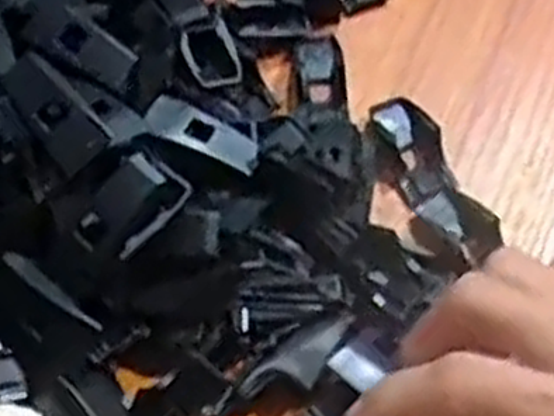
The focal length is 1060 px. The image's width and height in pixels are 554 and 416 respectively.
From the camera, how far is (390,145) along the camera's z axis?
0.367m

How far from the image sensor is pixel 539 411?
256 millimetres

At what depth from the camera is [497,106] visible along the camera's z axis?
1.247 ft

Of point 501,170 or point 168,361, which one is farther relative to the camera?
point 501,170

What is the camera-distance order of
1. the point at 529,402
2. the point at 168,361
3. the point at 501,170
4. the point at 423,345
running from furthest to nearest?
the point at 501,170 → the point at 168,361 → the point at 423,345 → the point at 529,402

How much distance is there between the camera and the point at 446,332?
0.930 feet

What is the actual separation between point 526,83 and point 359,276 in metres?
0.109

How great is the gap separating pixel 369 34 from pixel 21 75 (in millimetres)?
143

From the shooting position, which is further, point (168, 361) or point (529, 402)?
point (168, 361)

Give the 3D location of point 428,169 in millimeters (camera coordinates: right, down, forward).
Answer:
(52, -13, 363)

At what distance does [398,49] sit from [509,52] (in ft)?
0.137

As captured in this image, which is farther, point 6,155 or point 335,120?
point 335,120

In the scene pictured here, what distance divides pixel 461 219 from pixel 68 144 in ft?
0.426

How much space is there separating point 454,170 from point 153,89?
0.348 ft

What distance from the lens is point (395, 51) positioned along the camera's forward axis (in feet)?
1.307

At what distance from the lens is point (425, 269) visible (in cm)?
32.9

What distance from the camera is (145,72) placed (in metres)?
0.343

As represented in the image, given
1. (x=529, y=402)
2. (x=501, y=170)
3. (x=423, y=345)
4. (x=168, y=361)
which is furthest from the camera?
(x=501, y=170)

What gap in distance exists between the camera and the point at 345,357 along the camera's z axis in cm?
31.0

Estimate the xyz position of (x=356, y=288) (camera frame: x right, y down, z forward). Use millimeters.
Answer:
(24, 25, 325)

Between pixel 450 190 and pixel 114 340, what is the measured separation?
0.401 feet

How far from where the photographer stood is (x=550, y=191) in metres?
0.358

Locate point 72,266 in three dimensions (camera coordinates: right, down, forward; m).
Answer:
(-0.060, 0.017, 0.316)
